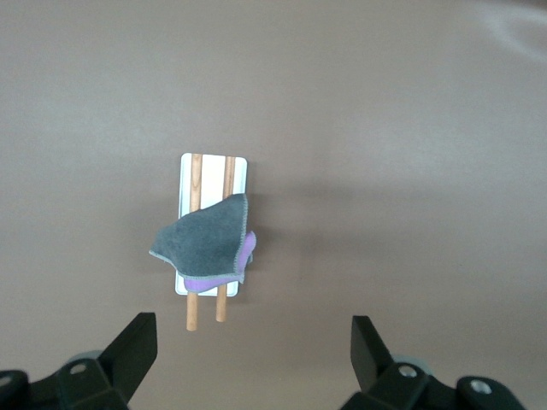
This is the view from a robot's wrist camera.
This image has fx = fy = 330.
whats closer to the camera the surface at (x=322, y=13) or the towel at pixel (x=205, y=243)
towel at pixel (x=205, y=243)

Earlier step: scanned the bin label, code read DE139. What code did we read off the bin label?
DE139

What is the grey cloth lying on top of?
The grey cloth is lying over a purple cloth, two wooden sticks and a white board.

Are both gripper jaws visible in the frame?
Yes, both are visible

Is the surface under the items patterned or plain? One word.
Plain

